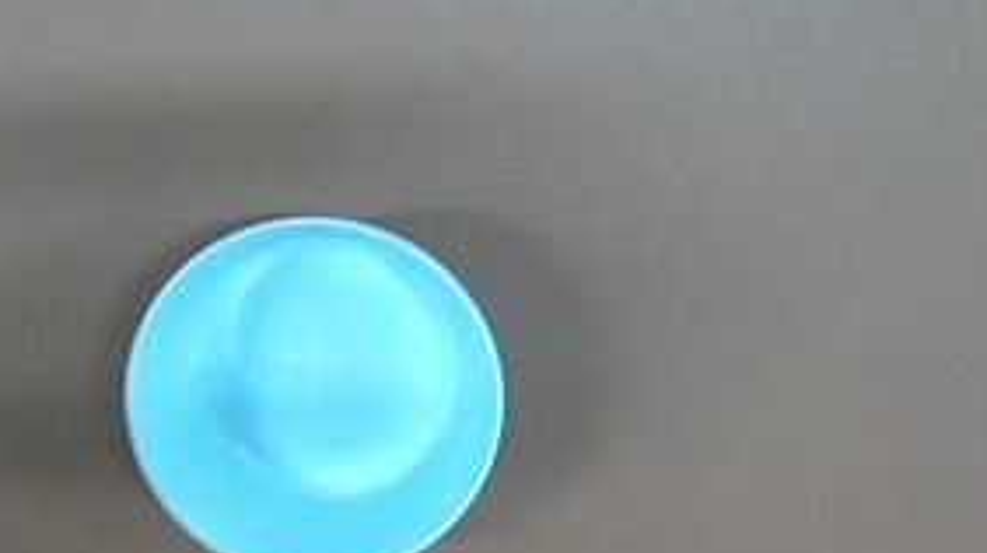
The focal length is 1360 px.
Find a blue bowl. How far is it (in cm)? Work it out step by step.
Position in the image: (316, 397)
Opposite edges: (124, 399), (505, 399)
Size in the image = 505 - 124 = 381 px
Real size: about 12.6 cm
Depth = focal length * real size / size in the image = 1360 * 12.6 / 381 = 45.0 cm
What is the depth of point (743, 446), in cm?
48.5
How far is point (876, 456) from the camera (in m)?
0.486
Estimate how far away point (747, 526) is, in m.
0.493
